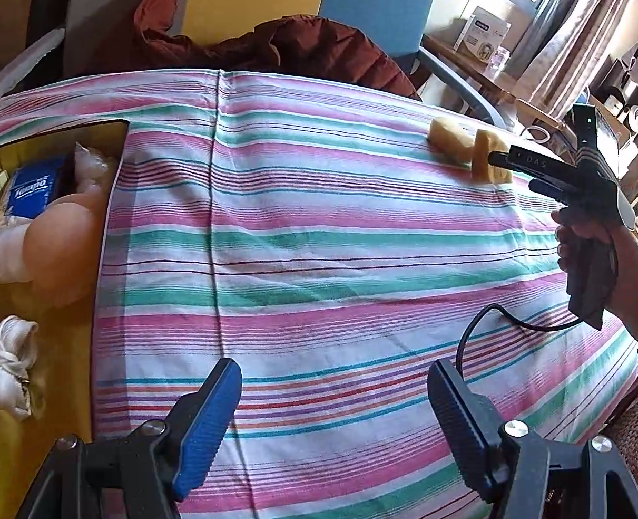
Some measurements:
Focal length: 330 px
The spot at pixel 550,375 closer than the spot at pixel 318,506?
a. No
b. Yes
a
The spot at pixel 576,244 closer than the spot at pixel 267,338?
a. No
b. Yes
a
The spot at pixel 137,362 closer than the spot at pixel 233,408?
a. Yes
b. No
b
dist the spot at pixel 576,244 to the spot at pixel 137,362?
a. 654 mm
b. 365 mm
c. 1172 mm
b
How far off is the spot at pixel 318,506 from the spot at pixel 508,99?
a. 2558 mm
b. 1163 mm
b
